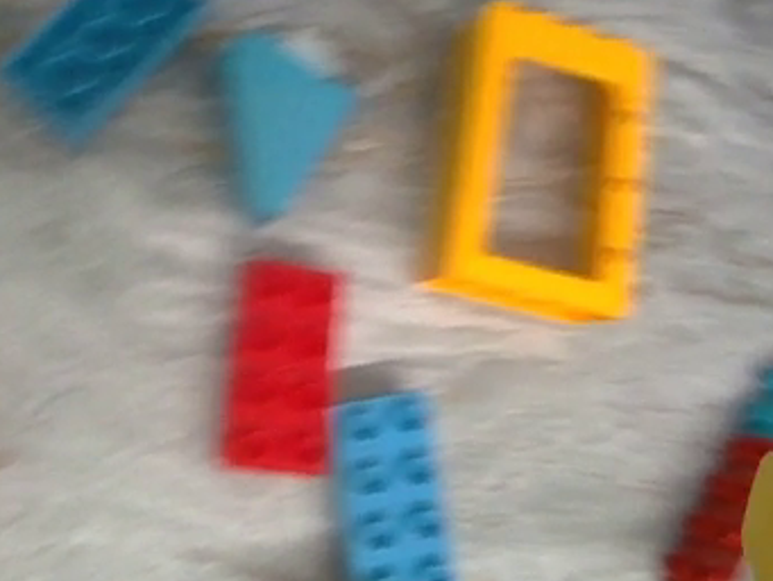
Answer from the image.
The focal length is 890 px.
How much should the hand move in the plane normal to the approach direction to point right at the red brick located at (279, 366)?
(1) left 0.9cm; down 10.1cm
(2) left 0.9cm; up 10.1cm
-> 1
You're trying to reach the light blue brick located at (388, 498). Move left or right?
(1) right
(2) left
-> 1
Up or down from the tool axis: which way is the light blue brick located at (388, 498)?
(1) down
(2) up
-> 1
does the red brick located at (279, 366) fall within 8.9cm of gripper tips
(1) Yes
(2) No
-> 2
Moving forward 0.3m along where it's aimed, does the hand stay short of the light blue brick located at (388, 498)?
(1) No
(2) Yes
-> 1
